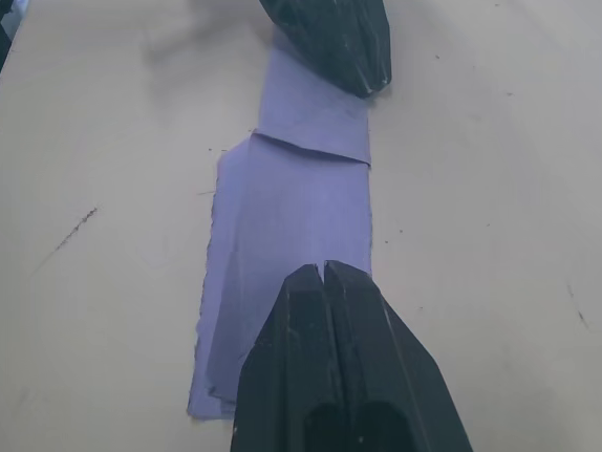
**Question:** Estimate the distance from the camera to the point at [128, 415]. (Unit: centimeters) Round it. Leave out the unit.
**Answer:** 9

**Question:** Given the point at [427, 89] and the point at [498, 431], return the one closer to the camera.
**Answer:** point at [498, 431]

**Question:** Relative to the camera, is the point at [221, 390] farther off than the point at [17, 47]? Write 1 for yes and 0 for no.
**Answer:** 0

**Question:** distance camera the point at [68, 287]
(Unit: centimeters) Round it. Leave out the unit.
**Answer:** 11

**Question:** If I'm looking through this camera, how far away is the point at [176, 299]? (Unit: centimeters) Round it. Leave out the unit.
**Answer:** 11

